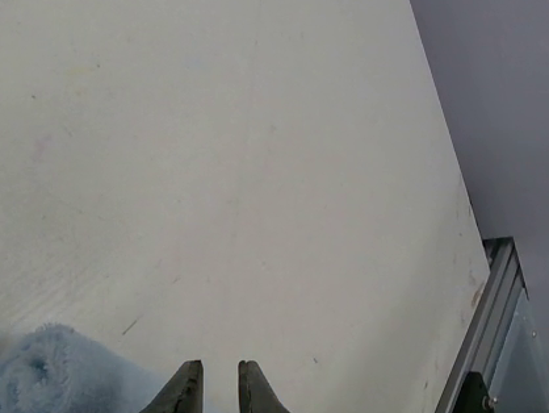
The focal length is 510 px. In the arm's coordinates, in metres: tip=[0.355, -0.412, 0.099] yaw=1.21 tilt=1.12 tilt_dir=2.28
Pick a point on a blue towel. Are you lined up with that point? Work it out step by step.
Blue towel: pixel (59, 392)
Spot straight below the gripper: (77, 351)
Offset right in the image ≈ -0.020 m
Offset up in the image ≈ -0.012 m
Image right, in the arm's axes = (cos(yaw), sin(yaw)) = (cos(1.21), sin(1.21)) = (0.353, 0.936)
Image up, in the arm's axes = (-sin(yaw), cos(yaw)) = (-0.936, 0.353)
Move = offset right × image right + offset up × image up = -0.020 × (0.353, 0.936) + (-0.012) × (-0.936, 0.353) = (0.004, -0.023) m
Goal = tip + move = (0.355, -0.412) + (0.004, -0.023) = (0.359, -0.435) m
Length of the move = √(0.004² + (-0.023)²) = 0.023 m
Lined up (within 0.02 m)? 0.023 ≥ 0.02, so no
